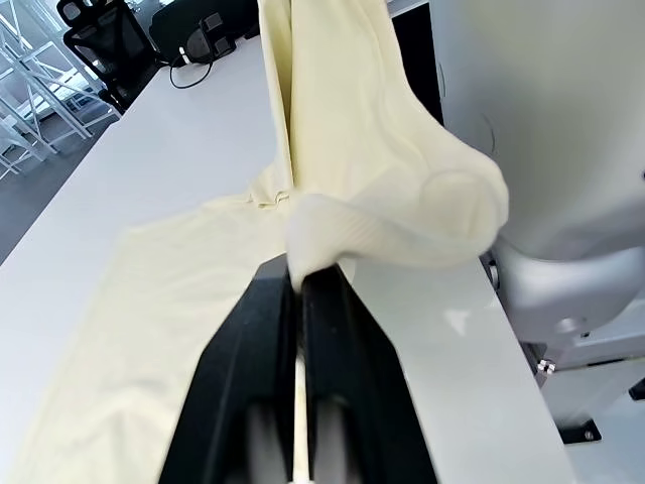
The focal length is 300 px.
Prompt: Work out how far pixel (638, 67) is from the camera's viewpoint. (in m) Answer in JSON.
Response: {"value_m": 0.086}

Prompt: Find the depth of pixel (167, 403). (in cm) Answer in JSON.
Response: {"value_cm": 22.7}

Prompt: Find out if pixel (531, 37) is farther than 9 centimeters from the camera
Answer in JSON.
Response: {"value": true}

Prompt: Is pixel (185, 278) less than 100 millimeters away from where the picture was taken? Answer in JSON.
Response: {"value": false}

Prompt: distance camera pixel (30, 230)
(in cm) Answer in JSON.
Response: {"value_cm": 57.8}

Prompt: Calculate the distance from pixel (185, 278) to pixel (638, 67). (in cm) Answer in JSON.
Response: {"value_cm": 33.8}

